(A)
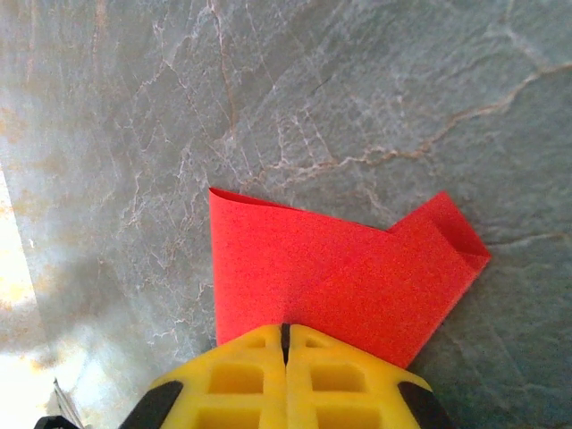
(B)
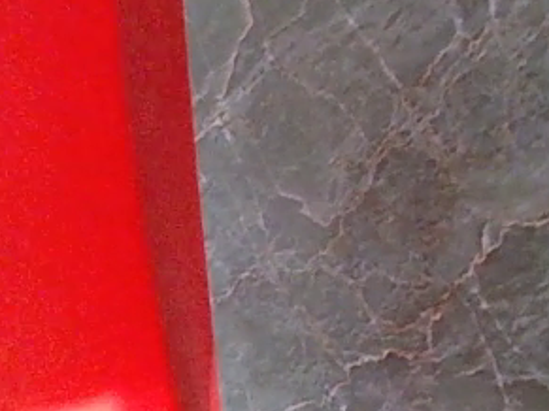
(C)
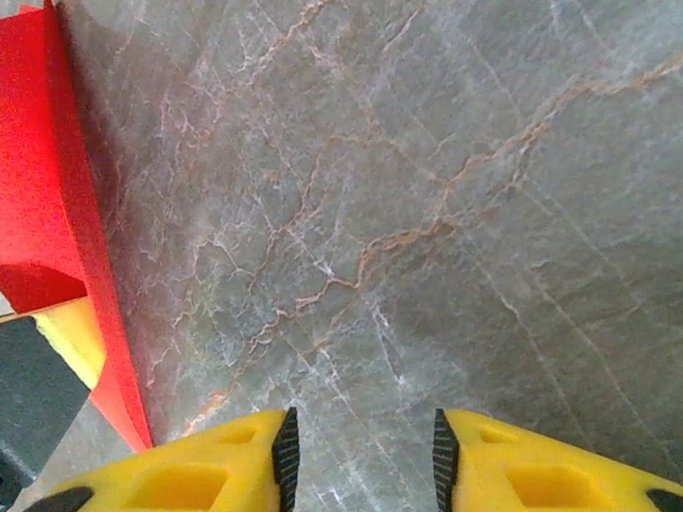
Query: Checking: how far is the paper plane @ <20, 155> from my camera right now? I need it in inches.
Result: 8.7 in
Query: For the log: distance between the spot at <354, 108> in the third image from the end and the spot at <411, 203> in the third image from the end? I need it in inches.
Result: 0.8 in
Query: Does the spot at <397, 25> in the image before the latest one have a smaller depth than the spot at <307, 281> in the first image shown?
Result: no
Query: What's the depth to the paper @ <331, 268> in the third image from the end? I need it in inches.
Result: 3.1 in
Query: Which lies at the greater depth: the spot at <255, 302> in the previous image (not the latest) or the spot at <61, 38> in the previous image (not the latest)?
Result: the spot at <255, 302> in the previous image (not the latest)
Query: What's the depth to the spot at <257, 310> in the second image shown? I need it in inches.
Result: 5.6 in
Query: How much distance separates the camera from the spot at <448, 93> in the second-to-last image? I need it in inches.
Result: 4.1 in
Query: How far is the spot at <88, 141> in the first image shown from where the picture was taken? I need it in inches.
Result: 7.6 in
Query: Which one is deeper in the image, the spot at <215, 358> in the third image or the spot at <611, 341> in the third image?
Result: the spot at <215, 358> in the third image
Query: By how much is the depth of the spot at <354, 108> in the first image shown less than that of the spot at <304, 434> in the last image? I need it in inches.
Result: 3.1 in
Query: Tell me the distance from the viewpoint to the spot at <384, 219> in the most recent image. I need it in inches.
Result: 4.3 in
